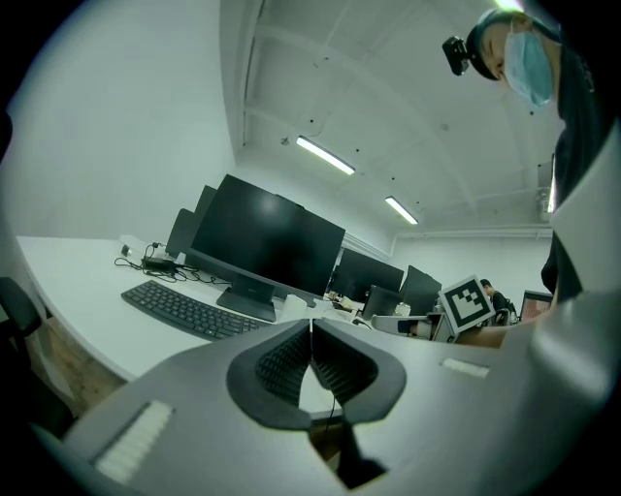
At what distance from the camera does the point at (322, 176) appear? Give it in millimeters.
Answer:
3695 mm
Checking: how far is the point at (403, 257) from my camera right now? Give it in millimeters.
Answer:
4105 mm
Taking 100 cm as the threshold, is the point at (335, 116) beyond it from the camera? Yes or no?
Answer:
yes
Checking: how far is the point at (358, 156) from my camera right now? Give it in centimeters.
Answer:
273.2 cm
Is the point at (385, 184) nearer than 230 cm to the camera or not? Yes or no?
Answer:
no
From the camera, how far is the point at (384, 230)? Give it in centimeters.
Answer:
438.7 cm
